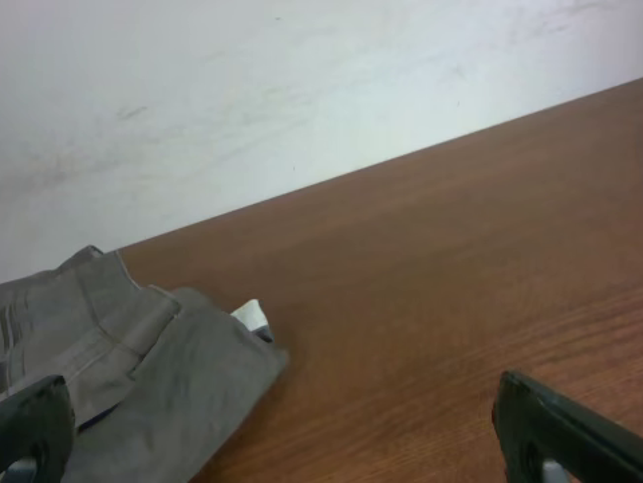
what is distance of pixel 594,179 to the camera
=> 494mm or so.
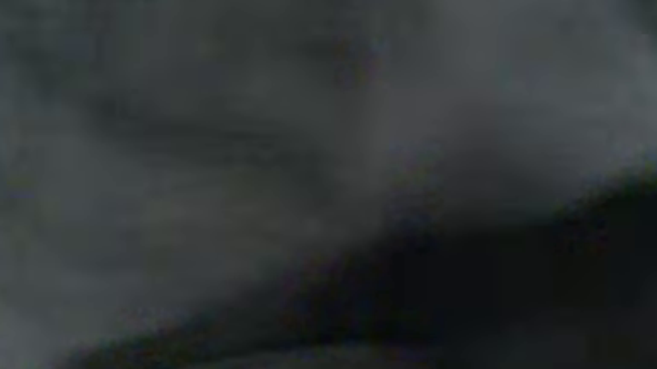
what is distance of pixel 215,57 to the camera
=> 107mm or so.
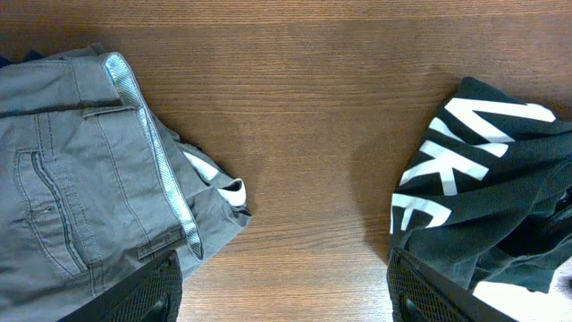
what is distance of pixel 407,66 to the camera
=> 343mm or so.
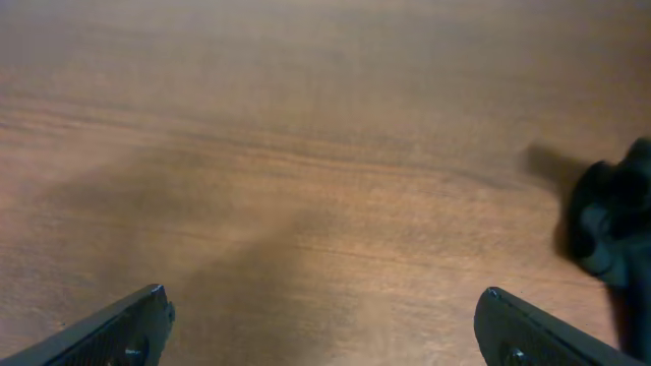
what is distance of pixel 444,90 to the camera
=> 335mm or so.
